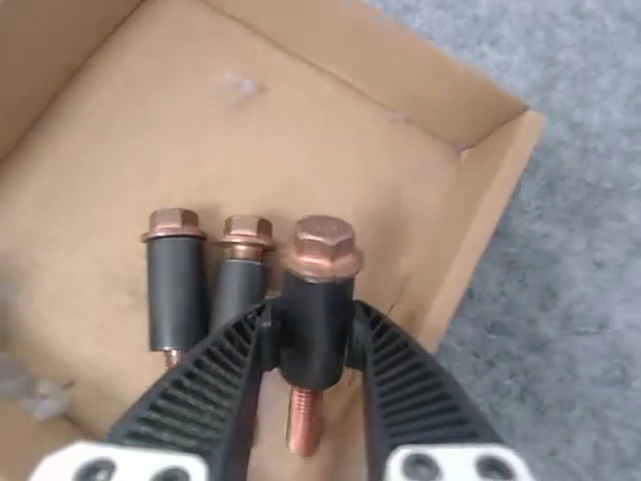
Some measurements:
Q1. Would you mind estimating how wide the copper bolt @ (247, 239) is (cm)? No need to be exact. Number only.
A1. 2

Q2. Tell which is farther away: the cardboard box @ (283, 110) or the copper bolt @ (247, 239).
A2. cardboard box

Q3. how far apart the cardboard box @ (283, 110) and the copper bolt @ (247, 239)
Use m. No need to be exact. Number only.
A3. 0.06

